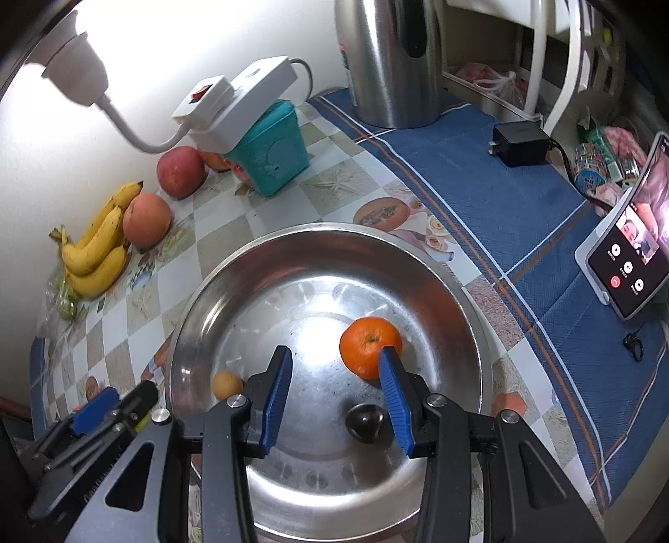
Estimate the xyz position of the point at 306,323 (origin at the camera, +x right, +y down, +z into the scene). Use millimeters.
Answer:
(-21, 28, 199)

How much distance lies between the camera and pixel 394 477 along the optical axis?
0.451 ft

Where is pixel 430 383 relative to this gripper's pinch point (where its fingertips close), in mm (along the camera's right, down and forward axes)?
(65, 30, 30)

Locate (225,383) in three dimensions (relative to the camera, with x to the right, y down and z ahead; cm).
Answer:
(-8.1, 7.3, 17.2)

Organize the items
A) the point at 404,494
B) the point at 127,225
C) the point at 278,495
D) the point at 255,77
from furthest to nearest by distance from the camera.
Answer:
the point at 127,225, the point at 255,77, the point at 278,495, the point at 404,494

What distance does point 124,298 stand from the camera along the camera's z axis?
0.260 m

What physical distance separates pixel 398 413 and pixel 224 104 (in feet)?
0.769

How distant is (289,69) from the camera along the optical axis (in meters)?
0.178

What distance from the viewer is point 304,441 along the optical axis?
0.163 meters

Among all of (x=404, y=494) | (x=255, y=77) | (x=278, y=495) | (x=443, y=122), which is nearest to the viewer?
(x=404, y=494)

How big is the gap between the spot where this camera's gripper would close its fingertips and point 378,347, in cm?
3.1

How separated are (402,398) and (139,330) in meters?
0.295

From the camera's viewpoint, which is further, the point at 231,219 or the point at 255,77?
the point at 231,219

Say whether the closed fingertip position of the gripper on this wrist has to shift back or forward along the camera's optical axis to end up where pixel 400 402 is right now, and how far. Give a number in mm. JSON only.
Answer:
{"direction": "back", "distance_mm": 51}

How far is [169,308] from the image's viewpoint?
235mm

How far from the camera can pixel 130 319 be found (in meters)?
0.243

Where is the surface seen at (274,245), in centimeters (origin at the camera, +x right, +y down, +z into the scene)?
(-4.7, -3.3, 19.9)

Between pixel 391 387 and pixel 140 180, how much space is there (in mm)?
467

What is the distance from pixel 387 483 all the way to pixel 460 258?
18.1 cm

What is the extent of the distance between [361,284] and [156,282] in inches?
9.48

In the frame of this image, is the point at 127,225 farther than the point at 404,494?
Yes

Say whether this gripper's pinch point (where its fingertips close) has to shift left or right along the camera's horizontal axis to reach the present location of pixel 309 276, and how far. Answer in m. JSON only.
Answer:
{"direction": "left", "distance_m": 0.021}

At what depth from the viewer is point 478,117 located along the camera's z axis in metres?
0.264

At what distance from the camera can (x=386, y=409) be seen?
0.161 metres

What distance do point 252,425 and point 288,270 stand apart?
0.500 ft

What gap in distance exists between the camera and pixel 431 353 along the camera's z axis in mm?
165

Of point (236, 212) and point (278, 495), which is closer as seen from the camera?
point (278, 495)
